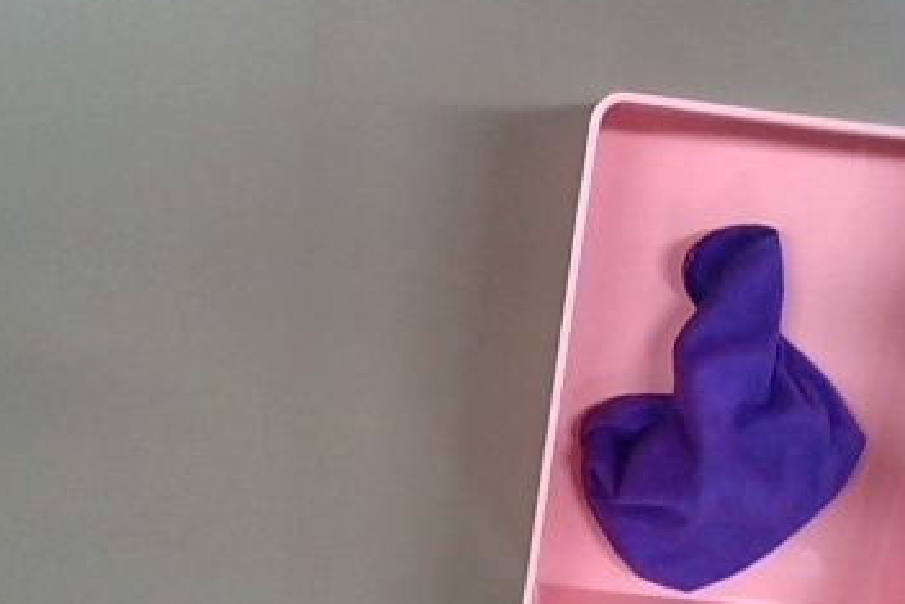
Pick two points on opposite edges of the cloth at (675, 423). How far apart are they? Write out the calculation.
Actual size ~ 15.1 cm
Edges: (579, 464), (814, 365)
Apparent size = sqrt((814 - 579)**2 + (464 - 365)**2) = 255 px
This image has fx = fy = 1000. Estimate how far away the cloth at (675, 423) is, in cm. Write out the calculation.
Depth = focal length * actual size / apparent size = 1000 * 15.1 / 255 = 59.2 cm
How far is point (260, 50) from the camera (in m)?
0.549
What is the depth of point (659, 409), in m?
0.599
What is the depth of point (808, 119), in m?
0.479
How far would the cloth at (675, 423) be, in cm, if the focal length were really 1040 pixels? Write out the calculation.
Depth = focal length * actual size / apparent size = 1040 * 15.1 / 255 = 61.6 cm
